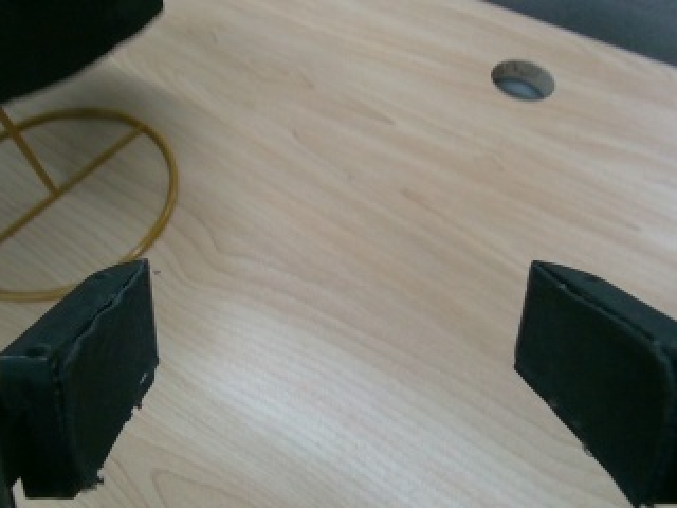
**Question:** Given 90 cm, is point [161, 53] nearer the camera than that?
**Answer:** Yep

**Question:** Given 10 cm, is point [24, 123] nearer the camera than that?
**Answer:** Nope

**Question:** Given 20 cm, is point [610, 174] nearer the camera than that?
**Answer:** Nope

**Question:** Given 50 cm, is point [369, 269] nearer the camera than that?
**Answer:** Yep

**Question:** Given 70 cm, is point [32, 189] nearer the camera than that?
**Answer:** Yep

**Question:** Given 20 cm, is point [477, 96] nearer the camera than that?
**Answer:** Nope

